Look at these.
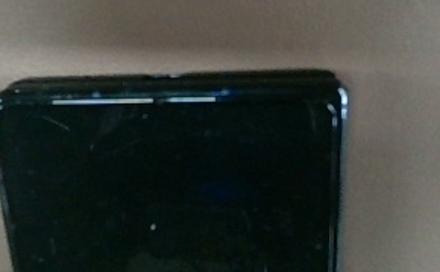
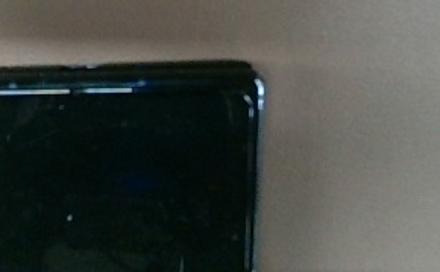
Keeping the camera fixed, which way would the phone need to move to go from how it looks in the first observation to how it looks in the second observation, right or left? left
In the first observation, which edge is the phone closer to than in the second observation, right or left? right
